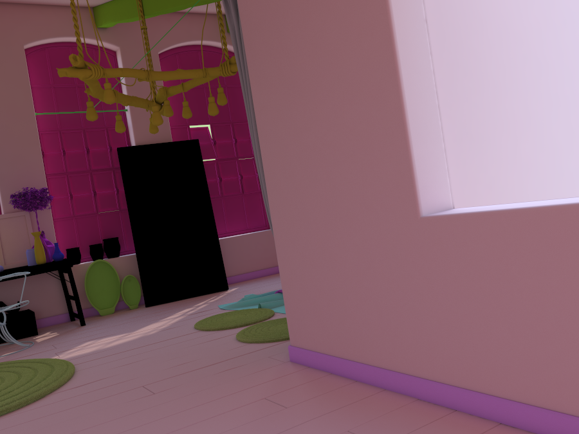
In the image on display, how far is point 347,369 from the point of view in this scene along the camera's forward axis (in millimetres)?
3384

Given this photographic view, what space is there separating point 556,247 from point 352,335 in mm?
1462

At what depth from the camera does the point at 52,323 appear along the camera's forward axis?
7.30 meters

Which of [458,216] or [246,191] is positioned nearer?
[458,216]

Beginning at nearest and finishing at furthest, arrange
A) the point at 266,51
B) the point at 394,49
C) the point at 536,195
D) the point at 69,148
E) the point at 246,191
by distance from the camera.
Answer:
the point at 394,49, the point at 536,195, the point at 266,51, the point at 69,148, the point at 246,191

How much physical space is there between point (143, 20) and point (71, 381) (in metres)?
3.90

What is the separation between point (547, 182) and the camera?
3392mm

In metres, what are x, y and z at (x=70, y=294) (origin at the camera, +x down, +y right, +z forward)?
(1.01, -2.85, 7.47)

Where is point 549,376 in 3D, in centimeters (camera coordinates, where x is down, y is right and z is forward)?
(63, 103, 225)

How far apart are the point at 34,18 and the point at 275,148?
533cm

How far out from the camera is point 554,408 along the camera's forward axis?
225 centimetres

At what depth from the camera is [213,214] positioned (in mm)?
8829

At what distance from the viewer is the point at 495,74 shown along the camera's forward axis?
320 cm

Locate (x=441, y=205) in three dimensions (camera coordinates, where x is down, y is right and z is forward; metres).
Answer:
(-0.06, 0.75, 2.80)

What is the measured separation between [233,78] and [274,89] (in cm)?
574

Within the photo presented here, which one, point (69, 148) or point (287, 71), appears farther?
point (69, 148)

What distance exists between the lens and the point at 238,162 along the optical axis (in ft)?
29.9

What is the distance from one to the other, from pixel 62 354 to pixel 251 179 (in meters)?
4.53

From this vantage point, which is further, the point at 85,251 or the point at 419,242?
the point at 85,251

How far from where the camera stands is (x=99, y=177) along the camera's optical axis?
26.1ft

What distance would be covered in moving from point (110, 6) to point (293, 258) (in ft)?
16.5

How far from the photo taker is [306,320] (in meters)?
3.72

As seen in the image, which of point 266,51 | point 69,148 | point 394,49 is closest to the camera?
point 394,49
